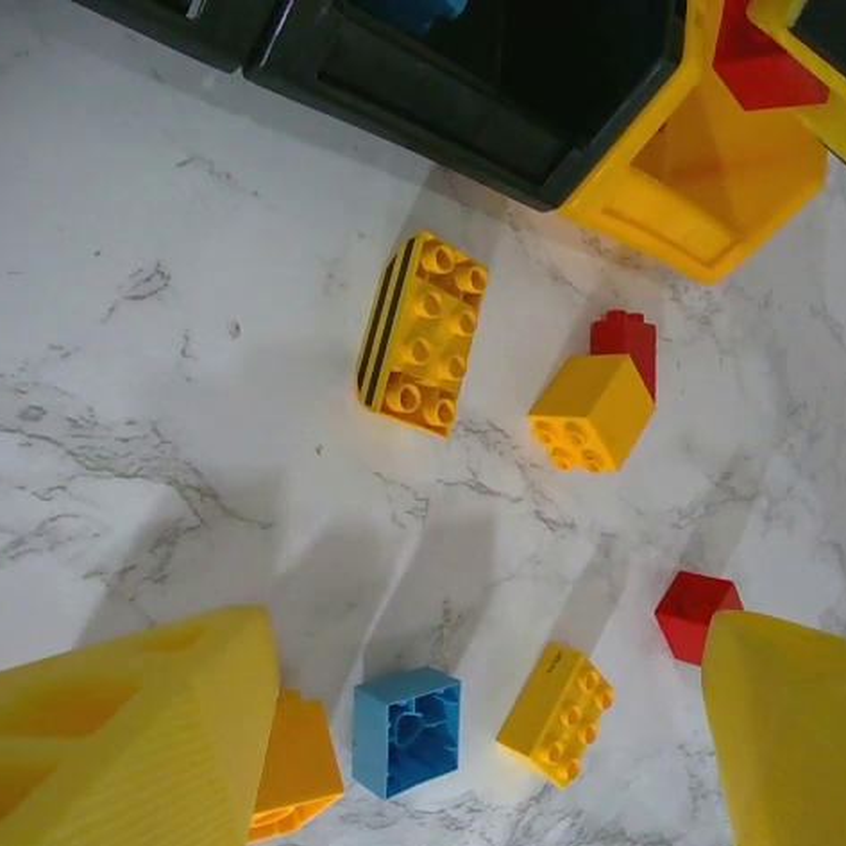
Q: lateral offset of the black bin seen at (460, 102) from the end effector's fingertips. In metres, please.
Left 0.011 m
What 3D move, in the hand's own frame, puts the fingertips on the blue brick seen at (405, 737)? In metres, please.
Left 0.030 m; down 0.138 m; forward 0.087 m
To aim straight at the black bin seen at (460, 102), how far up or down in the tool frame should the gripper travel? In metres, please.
Up 0.054 m
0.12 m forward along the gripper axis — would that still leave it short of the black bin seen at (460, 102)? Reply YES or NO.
YES
